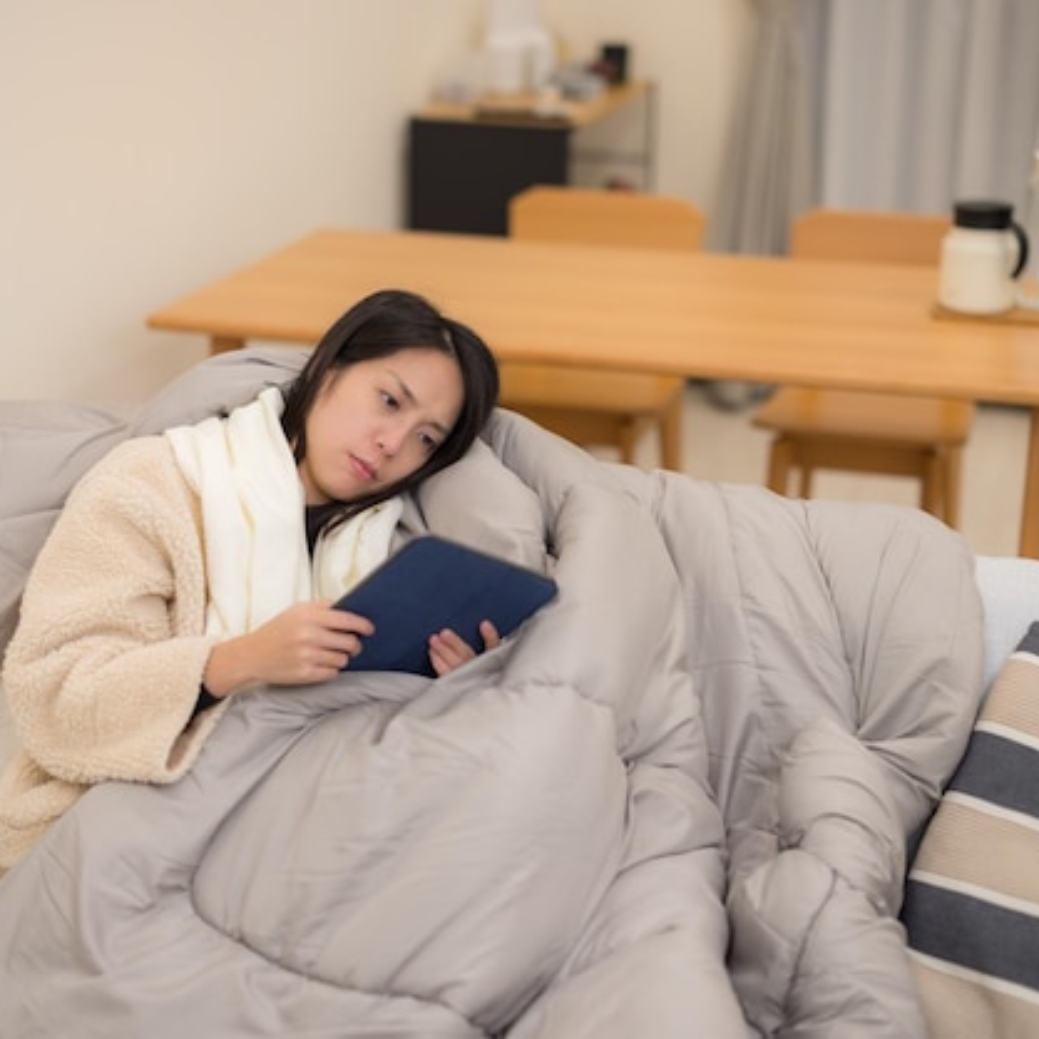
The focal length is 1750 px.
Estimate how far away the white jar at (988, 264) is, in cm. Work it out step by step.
Opposite edges: (982, 199), (982, 315)
Physical size ≈ 20.0 cm
Apparent size = 315 − 199 = 116 px
Depth = focal length × physical size ÷ apparent size = 1750 × 20.0 ÷ 116 = 301.7 cm
